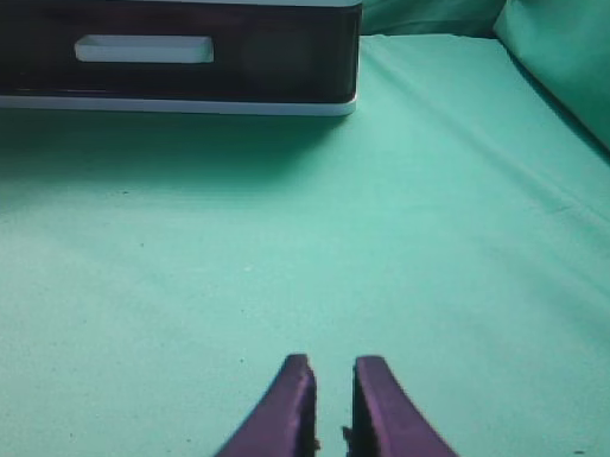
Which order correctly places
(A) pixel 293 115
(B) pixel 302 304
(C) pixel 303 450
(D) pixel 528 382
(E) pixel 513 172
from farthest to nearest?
1. (A) pixel 293 115
2. (E) pixel 513 172
3. (B) pixel 302 304
4. (D) pixel 528 382
5. (C) pixel 303 450

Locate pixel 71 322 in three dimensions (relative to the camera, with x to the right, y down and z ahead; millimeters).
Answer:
(-124, 50, 321)

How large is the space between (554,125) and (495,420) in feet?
1.022

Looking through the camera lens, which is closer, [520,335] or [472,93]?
[520,335]

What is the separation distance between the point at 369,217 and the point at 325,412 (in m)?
0.155

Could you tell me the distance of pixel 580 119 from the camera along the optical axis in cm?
48.4

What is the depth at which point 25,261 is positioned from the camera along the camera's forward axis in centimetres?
36.0

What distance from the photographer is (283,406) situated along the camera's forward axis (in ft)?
0.302

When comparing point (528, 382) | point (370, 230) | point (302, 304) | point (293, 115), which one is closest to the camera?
point (528, 382)

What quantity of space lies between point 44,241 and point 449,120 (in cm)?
32.8

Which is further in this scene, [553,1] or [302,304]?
[553,1]

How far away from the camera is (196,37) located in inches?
18.54

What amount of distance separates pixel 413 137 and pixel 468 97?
9.5 centimetres

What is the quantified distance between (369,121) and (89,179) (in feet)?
0.752

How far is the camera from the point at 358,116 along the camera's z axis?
1.661ft

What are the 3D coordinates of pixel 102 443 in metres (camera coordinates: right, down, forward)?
(-0.088, 0.094, 0.263)

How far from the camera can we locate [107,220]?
0.393 metres

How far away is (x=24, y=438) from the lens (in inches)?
10.49

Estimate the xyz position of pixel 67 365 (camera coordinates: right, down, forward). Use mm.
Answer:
(-117, 67, 298)

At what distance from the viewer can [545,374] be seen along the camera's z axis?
0.944 feet

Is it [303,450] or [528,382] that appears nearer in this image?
[303,450]

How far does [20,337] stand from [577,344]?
290 mm

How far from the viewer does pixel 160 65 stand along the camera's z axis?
489 mm
